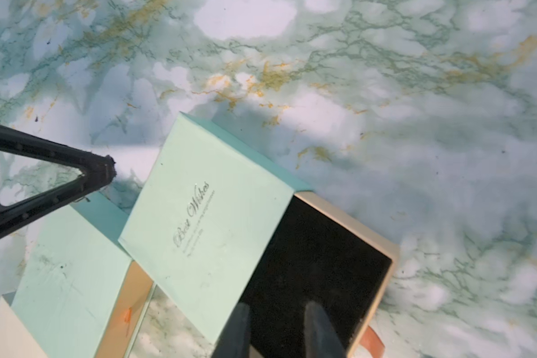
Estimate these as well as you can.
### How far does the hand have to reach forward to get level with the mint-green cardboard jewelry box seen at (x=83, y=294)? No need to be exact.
0.08m.

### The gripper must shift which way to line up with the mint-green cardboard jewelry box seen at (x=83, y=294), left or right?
Left.

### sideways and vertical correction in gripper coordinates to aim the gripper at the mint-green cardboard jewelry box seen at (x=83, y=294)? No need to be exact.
Left: 0.13m; down: 0.08m.

